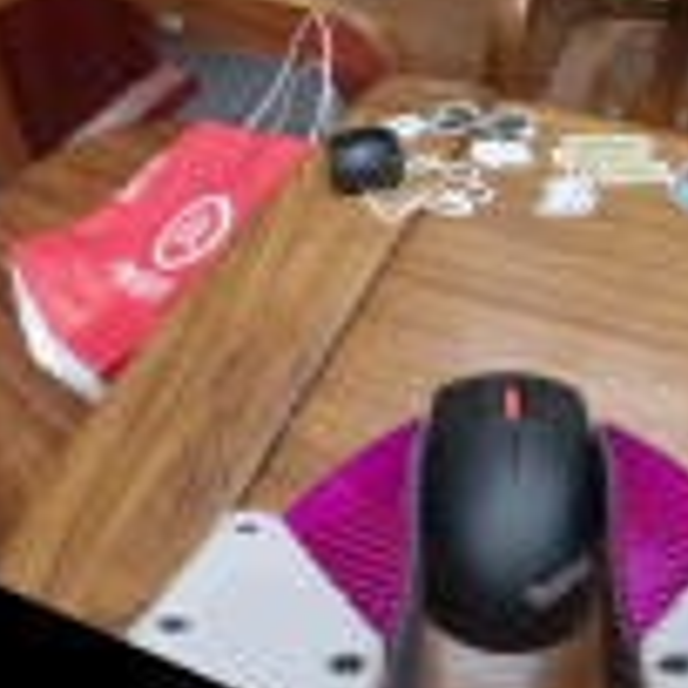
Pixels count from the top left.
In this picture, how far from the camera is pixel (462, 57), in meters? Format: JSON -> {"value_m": 1.296}
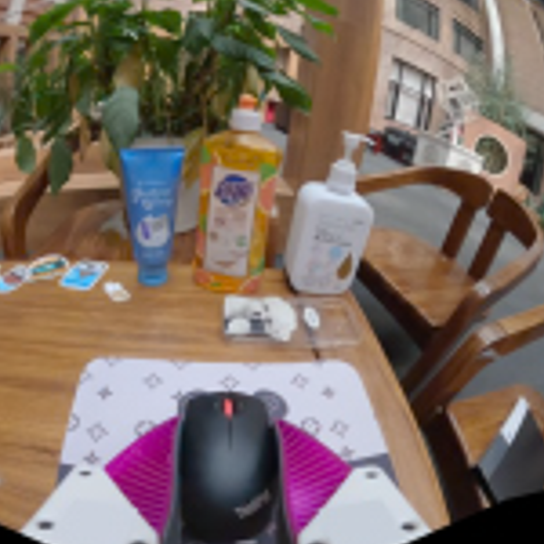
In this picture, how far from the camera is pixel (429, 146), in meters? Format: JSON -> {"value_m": 4.868}
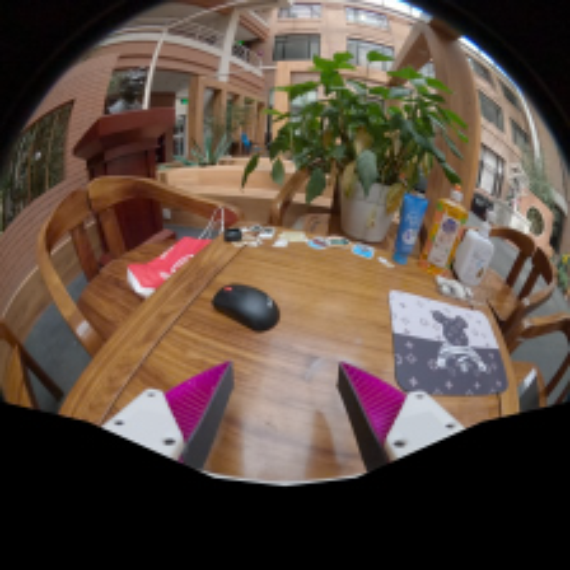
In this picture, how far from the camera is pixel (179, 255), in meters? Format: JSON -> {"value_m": 0.680}
